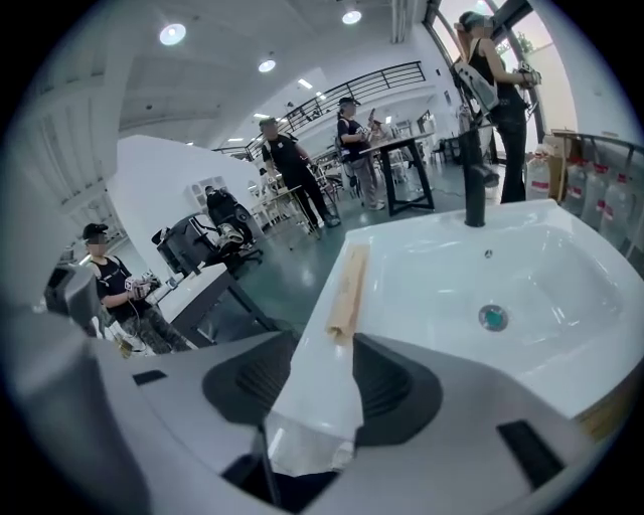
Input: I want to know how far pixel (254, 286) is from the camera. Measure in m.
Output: 1.490m.
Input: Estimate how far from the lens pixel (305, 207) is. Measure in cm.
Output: 192.7cm.
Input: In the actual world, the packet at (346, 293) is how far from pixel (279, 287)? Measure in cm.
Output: 118.1cm.
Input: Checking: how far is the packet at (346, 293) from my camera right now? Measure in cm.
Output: 21.7cm.
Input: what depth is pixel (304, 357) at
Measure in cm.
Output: 16.8cm.
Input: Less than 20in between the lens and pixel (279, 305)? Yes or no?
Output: No.
